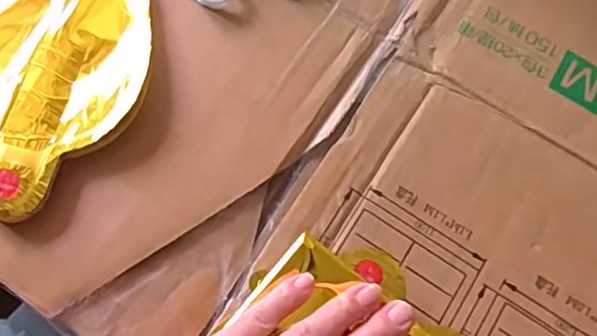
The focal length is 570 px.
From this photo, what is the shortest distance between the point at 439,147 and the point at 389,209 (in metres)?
0.049

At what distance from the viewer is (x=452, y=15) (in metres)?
0.380

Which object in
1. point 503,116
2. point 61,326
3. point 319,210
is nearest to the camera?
point 61,326

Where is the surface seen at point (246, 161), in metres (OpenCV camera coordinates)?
(-0.030, -0.004, 0.323)

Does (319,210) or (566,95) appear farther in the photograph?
(566,95)

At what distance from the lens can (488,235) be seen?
0.331m

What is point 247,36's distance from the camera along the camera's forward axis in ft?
1.159

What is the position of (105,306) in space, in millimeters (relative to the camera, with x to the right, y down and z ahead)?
(-101, 73, 289)

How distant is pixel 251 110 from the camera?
33.5 centimetres

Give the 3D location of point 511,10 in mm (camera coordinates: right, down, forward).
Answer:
(138, -103, 388)

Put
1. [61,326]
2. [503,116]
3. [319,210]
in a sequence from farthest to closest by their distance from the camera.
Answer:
[503,116] > [319,210] > [61,326]

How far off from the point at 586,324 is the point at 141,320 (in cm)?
23.7

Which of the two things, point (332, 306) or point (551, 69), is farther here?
point (551, 69)

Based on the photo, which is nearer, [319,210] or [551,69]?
[319,210]

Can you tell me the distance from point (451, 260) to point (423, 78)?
111mm

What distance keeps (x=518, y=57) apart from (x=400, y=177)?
0.116m

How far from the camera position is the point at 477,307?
318 mm

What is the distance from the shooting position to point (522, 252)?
33.1cm

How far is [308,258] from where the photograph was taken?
0.311m

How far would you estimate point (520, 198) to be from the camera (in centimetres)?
34.1

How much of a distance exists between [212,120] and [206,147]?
0.017 metres

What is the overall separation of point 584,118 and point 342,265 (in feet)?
0.583

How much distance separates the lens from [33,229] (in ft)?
0.955
